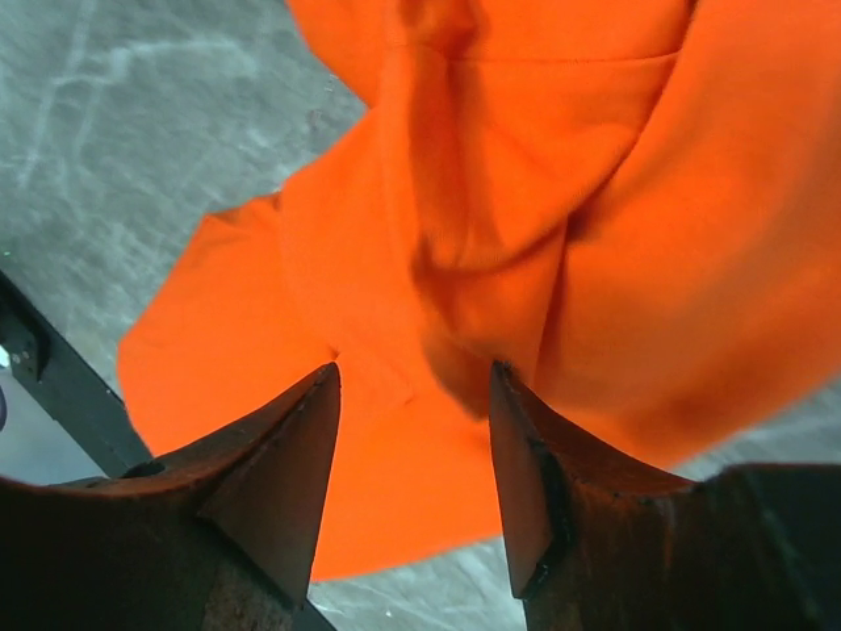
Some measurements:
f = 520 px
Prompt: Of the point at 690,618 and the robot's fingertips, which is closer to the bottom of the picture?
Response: the point at 690,618

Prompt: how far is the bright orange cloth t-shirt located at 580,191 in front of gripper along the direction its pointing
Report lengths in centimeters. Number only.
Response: 2.4

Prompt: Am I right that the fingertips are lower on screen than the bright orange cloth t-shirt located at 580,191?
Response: yes

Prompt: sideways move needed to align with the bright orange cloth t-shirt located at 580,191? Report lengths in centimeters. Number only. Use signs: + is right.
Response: 4.2

